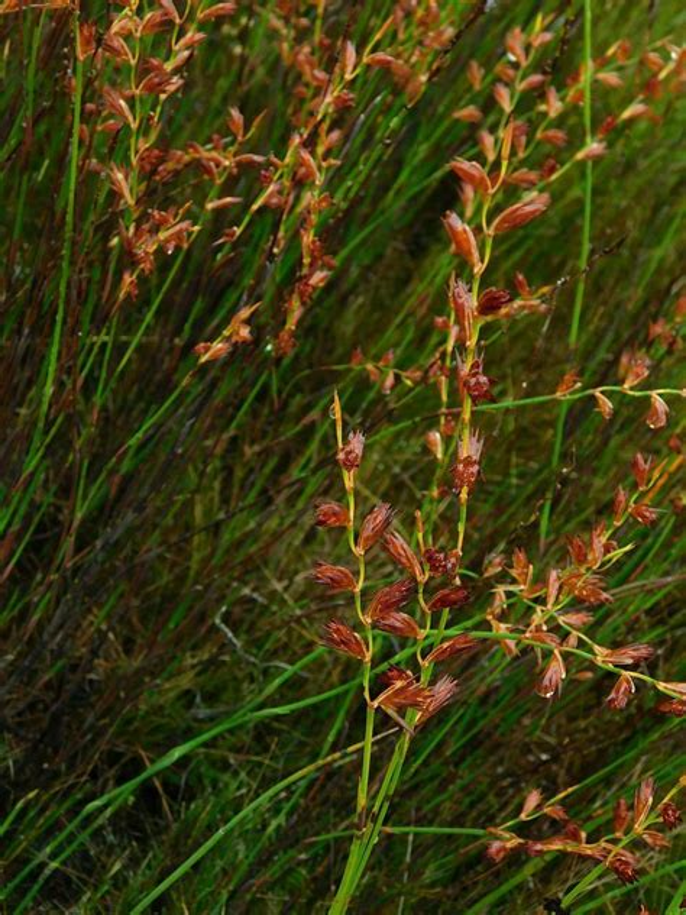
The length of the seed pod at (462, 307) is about 0.5 in.
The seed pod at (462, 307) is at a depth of 15.0 in.
